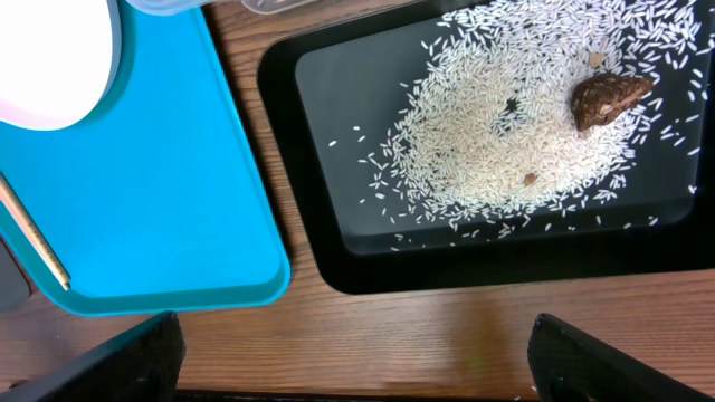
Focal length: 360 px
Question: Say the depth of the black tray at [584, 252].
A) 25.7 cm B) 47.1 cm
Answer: A) 25.7 cm

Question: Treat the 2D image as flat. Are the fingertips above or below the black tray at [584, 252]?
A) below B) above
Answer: A) below

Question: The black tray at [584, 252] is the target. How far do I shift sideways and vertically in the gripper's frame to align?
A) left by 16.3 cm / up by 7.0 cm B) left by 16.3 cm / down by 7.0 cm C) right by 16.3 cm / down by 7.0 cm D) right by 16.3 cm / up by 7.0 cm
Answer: C) right by 16.3 cm / down by 7.0 cm

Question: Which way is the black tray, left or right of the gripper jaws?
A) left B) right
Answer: B) right

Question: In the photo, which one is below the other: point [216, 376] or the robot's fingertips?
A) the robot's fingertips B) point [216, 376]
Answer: B) point [216, 376]

